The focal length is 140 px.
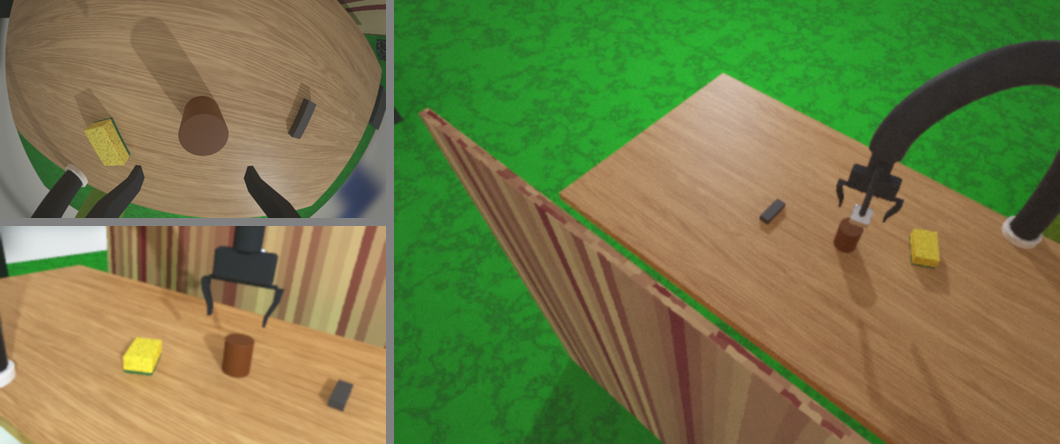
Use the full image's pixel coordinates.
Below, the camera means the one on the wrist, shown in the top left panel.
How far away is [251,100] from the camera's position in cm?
20.7

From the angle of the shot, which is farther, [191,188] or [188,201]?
[188,201]

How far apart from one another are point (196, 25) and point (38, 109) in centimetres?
49.4

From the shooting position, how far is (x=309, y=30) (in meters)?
0.156

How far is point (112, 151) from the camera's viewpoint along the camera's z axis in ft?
0.691

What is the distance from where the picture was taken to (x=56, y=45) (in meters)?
0.173

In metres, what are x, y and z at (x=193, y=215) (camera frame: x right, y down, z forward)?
(0.002, 0.327, 0.339)

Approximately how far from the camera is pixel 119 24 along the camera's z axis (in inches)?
6.66

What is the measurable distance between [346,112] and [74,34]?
661mm

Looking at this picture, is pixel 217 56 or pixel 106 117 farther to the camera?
pixel 106 117

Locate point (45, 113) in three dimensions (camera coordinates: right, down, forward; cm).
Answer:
(-42.4, 1.5, 23.5)

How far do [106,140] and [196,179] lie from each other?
7.92 inches

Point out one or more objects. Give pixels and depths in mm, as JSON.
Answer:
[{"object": "block", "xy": [302, 119], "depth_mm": 198}, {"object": "sponge", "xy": [108, 142], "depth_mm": 203}, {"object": "cylinder", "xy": [202, 127], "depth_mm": 147}]

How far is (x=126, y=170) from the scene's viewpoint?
0.275 metres

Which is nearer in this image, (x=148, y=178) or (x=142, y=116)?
(x=142, y=116)

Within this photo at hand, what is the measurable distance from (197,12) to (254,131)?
8.48 inches

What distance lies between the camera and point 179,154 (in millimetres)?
249

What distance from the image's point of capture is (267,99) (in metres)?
0.206
